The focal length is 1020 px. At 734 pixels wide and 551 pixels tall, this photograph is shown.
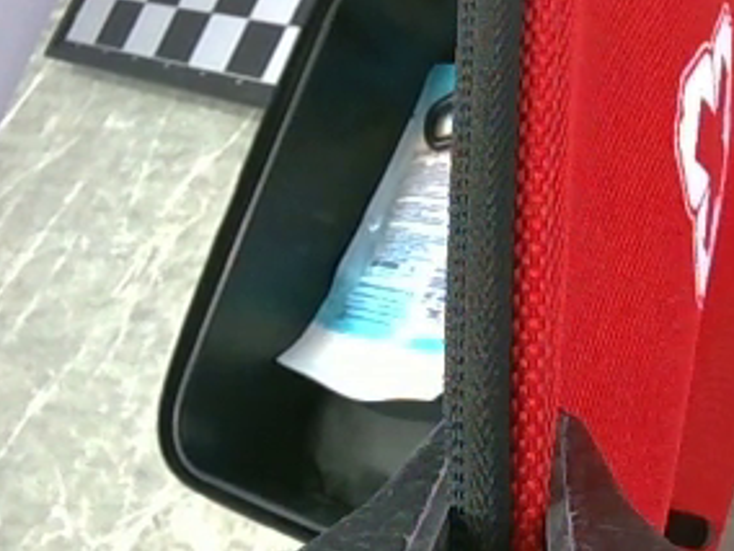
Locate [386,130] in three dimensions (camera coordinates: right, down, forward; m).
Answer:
(0.011, -0.071, 0.507)

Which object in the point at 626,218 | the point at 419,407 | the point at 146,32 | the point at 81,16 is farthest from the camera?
the point at 81,16

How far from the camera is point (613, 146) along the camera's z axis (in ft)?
0.471

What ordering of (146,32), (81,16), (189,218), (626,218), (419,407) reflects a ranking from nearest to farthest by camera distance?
(626,218) < (419,407) < (189,218) < (146,32) < (81,16)

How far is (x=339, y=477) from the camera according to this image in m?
0.466

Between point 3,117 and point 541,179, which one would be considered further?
point 3,117

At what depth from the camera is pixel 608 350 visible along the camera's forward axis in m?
0.148

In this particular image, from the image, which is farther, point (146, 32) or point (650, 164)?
point (146, 32)

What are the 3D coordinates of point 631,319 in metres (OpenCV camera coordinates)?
(0.041, 0.007, 0.155)

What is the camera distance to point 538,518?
115 mm

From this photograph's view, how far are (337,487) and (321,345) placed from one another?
0.214 ft

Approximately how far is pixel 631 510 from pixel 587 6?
68 mm

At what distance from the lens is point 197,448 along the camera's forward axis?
1.437 feet

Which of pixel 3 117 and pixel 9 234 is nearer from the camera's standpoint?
pixel 9 234

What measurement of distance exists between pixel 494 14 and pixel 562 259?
0.030m

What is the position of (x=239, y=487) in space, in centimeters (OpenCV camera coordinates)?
(-4.9, 8.4, 41.3)

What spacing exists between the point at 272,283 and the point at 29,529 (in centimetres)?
25.0

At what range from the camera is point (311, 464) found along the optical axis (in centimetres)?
47.5

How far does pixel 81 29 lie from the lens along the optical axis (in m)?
0.733

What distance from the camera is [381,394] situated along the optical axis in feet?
1.461

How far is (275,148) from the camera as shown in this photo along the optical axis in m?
0.465

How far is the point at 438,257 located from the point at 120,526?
9.61 inches

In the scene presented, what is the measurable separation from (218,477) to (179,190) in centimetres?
26.1
